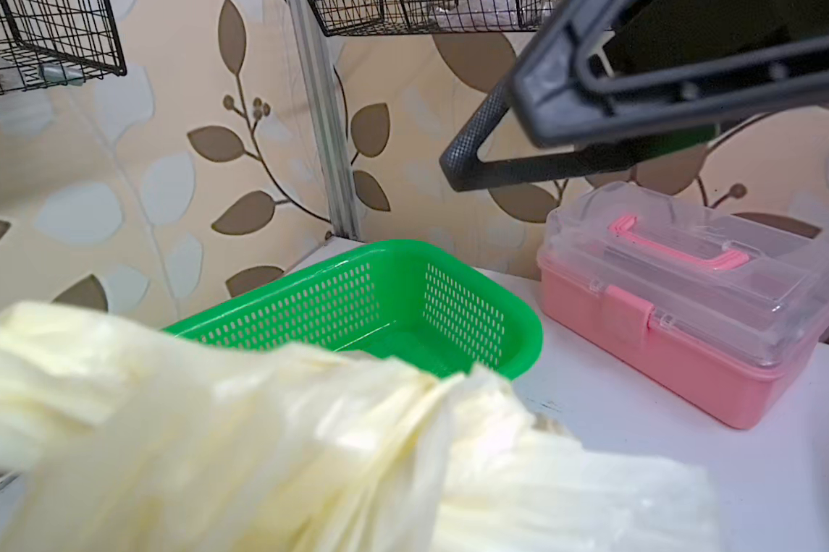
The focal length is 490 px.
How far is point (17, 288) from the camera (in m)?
0.47
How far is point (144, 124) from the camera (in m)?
0.55
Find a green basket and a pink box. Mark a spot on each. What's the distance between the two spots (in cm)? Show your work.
Green basket: pixel (390, 299), depth ≈ 59.1 cm
Pink box: pixel (694, 291), depth ≈ 43.7 cm
Gap across the image ≈ 29.0 cm
Depth gap = 59.1 − 43.7 = 15.4 cm
Distance = √(gap across the image² + depth gap²) = √(29.0² + 15.4²) = 32.8 cm
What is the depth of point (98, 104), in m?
0.51
